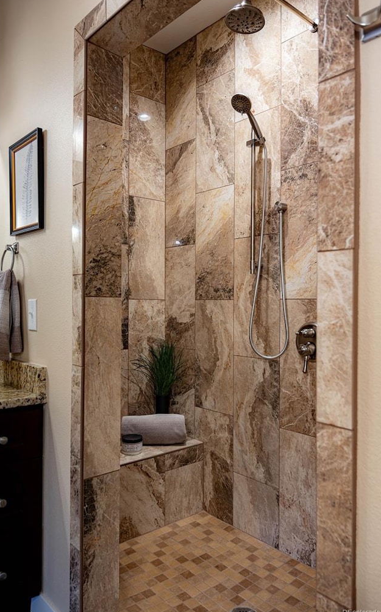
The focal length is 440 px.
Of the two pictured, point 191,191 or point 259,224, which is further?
point 191,191

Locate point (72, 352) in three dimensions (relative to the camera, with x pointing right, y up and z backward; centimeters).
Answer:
(-42, -17, -156)

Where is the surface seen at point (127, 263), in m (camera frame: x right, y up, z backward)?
(-0.39, 0.26, -2.69)

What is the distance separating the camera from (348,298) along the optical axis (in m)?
0.79

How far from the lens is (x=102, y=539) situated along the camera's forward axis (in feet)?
5.04

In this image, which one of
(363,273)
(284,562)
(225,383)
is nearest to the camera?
(363,273)

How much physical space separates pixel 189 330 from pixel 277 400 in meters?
0.76

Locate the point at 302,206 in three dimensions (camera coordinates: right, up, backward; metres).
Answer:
(0.53, 0.47, -2.07)

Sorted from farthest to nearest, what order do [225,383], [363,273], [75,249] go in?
[225,383], [75,249], [363,273]

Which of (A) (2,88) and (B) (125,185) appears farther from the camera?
(B) (125,185)

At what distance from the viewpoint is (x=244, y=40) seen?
2340 mm

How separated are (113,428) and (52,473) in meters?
0.36

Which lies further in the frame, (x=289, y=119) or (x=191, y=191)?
(x=191, y=191)

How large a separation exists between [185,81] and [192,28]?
28cm

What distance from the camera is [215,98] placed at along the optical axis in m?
2.53

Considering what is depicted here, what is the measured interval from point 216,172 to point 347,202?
1.84m

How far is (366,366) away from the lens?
0.78 m

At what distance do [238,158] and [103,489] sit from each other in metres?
1.78

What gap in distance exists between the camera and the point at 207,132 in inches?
102

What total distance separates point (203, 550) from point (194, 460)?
1.60 feet

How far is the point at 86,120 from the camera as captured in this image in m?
1.48

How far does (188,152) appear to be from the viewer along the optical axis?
107 inches

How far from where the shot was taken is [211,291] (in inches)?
101
